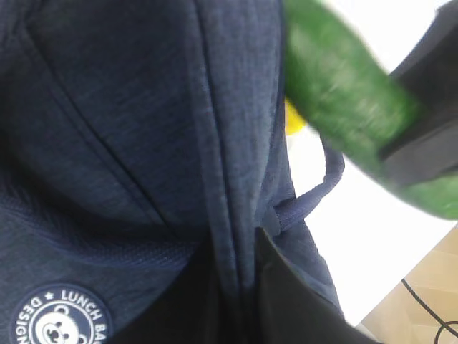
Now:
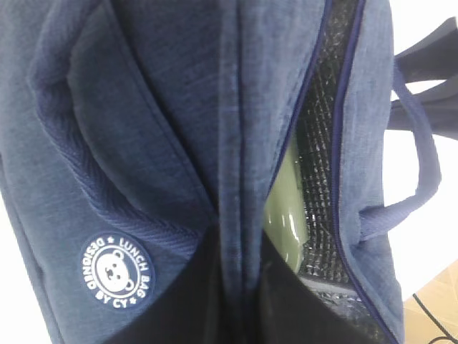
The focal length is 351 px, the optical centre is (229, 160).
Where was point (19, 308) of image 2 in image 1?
out of view
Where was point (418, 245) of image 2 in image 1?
[380, 241]
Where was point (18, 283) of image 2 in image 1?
out of view
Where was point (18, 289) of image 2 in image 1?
out of view
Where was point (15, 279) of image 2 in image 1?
out of view
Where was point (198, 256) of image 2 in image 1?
on the gripper
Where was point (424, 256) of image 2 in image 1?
[388, 252]
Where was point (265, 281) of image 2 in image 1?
on the gripper
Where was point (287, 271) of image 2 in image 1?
on the gripper
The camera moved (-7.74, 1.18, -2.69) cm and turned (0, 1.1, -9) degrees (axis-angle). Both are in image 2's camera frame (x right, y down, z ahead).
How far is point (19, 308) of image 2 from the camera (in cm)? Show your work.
In image 1: out of view, so can't triangulate
Estimated depth ≈ 24.2 cm
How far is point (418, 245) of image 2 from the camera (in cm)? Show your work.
In image 1: (380, 241)
Lens distortion: small
Corrected for the turn = (380, 241) rotated by (0, -1.1, 9) degrees = (358, 262)
Disparity in x = 358 - 418 = -60 px
Pixels from centre = 358 - 229 = 129 px
Depth = (focal length × move right - pixels from centre × move ahead) / disparity = (351 × (-7.74) - 129 × (-2.69)) / (-60) = (-2716.74 - (-347.01)) / (-60) = -2369.73 / (-60) = 39.5 cm
